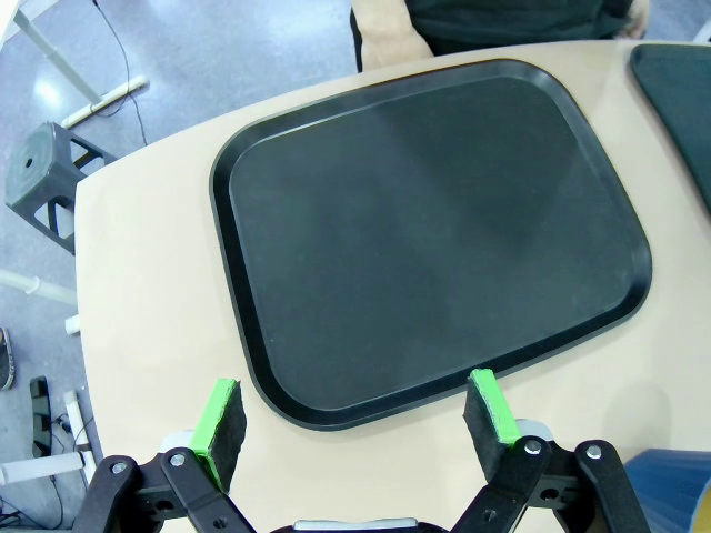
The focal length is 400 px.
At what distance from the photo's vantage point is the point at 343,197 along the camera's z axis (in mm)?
323

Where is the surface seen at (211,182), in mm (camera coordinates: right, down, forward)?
(-121, -77, 322)

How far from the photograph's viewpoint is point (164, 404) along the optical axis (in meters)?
0.297

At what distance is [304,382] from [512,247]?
0.630ft

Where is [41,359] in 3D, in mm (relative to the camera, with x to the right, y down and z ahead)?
(-1228, 337, 1214)

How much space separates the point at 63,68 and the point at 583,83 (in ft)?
5.851

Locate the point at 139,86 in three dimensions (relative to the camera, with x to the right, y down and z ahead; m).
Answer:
(-0.951, -0.829, 1.468)

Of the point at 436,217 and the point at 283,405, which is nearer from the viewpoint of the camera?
the point at 283,405

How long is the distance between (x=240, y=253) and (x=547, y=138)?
0.288 m

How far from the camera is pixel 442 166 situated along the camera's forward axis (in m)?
0.324

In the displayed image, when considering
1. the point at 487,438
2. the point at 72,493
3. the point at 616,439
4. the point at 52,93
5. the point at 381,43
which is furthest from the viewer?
the point at 52,93

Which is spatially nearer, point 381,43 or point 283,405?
point 283,405

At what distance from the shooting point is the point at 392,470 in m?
0.274

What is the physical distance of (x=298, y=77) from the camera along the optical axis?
1400mm

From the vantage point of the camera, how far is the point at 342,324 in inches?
11.73

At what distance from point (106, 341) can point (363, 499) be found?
10.22 inches

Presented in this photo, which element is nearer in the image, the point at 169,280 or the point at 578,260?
the point at 578,260

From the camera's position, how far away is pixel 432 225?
31.2 cm

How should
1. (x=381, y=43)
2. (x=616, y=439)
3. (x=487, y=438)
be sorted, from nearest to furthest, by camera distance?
(x=487, y=438)
(x=616, y=439)
(x=381, y=43)

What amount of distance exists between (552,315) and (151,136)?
1592mm

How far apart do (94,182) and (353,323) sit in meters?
0.309

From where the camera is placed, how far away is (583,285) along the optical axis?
29.0cm

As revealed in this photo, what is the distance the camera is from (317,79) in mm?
1391
